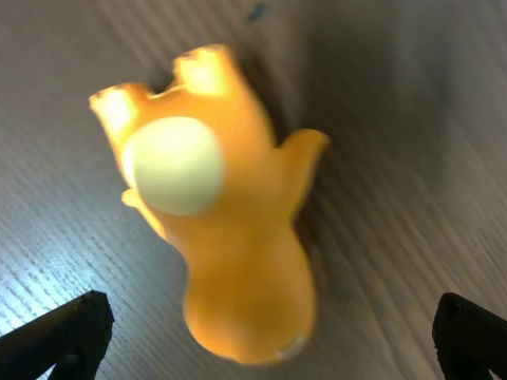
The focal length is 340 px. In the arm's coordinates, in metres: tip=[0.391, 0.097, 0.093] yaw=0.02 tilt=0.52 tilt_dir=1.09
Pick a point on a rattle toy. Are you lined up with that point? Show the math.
Rattle toy: at (219, 184)
Where the gripper would land: (233, 270)
Error right in the image ≈ -0.007 m
Error up in the image ≈ 0.036 m
Image right, in the arm's axes = (cos(yaw), sin(yaw)) = (cos(0.02), sin(0.02)) = (1.000, 0.020)
Image up, in the arm's axes = (-sin(yaw), cos(yaw)) = (-0.020, 1.000)
Move = error right × image right + error up × image up = -0.007 × (1.000, 0.020) + 0.036 × (-0.020, 1.000) = (-0.008, 0.036) m
Target = tip + move = (0.391, 0.097) + (-0.008, 0.036) = (0.383, 0.133) m
Length of the move = √((-0.008)² + 0.036²) = 0.037 m
Lined up (within 0.02 m)? 0.037 ≥ 0.02, so no
